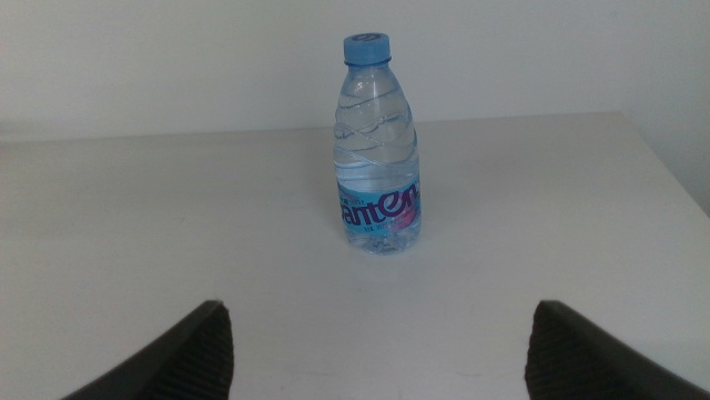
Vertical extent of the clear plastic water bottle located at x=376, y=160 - 16.9 centimeters
